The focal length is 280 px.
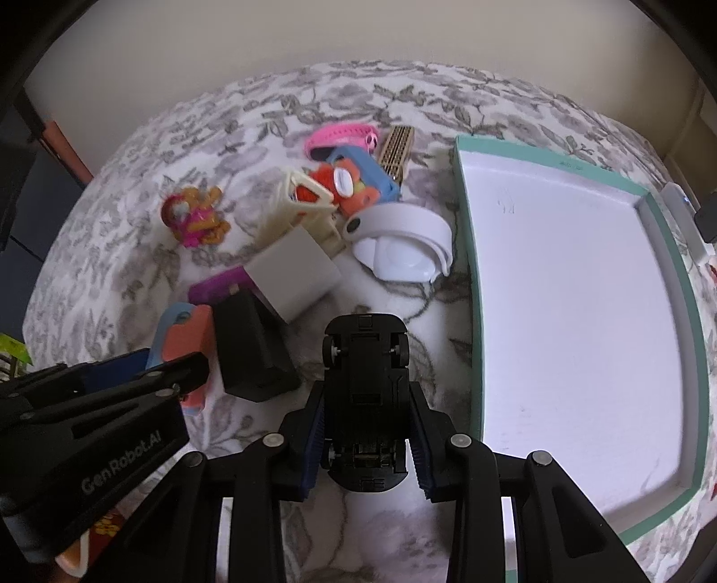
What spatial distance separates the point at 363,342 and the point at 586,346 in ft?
0.48

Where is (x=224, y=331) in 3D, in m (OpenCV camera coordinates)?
(-0.069, 0.008, 0.125)

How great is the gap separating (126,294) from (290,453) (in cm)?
25.4

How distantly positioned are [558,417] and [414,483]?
0.296ft

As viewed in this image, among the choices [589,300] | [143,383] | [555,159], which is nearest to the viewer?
[143,383]

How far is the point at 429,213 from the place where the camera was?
0.13 metres

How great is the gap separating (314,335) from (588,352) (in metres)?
0.17

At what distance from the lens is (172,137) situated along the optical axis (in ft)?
1.06

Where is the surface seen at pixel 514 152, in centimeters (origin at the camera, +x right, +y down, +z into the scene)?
(12.4, -13.4, 17.2)

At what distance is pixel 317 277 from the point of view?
0.484ft

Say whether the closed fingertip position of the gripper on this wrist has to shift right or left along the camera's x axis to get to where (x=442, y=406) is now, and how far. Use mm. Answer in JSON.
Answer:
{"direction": "right", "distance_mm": 41}

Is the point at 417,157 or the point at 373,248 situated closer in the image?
the point at 373,248

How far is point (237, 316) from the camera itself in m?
0.13

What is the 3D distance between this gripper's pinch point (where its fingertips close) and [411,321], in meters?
0.05

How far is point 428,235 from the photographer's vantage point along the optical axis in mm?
130

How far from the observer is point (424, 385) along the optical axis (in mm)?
143

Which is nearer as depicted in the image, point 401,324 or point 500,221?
point 401,324

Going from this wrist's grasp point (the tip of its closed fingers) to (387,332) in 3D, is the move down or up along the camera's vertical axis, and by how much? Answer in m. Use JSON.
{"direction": "up", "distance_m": 0.030}

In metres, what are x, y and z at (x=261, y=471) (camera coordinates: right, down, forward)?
(-0.027, 0.041, 0.062)

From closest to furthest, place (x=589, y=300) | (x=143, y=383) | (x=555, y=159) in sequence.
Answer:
(x=143, y=383) < (x=589, y=300) < (x=555, y=159)

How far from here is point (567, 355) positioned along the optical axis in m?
0.13

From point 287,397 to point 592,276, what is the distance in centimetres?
22.3

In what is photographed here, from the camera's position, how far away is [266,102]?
0.30m

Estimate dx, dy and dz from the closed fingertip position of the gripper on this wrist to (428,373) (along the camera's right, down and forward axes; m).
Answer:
(0.034, -0.005, 0.016)

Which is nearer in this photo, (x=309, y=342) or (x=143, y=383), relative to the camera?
(x=143, y=383)

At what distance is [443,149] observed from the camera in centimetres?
20.9

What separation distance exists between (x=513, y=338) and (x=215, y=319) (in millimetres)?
165
